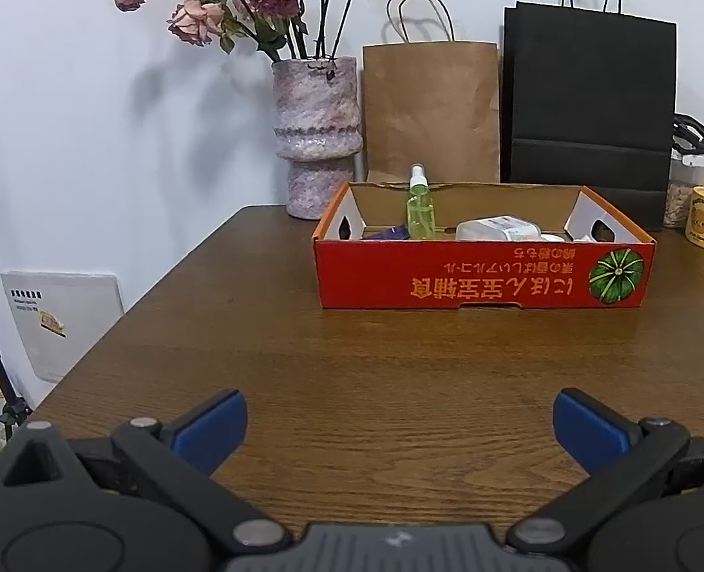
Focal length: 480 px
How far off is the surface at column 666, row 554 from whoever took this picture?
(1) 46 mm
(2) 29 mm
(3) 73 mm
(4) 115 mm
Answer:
1
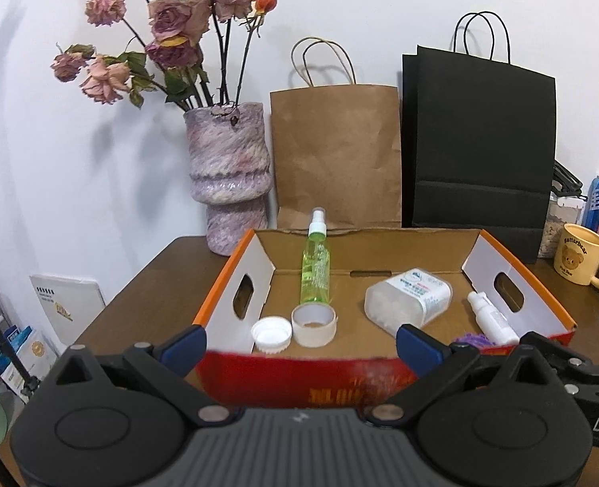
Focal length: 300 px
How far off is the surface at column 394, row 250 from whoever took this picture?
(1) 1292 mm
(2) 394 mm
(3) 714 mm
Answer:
2
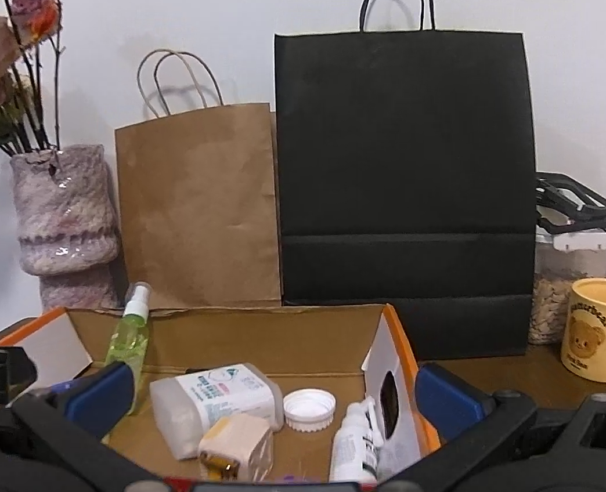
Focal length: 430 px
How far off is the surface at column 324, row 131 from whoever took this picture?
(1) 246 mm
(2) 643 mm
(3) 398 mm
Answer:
3
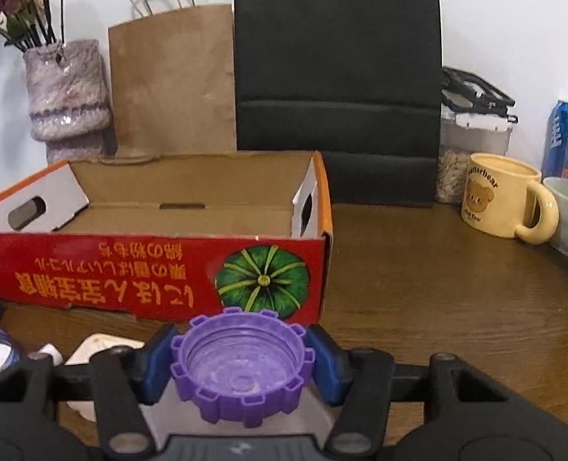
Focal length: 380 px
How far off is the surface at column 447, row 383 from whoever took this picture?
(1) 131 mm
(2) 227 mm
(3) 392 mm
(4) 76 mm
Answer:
4
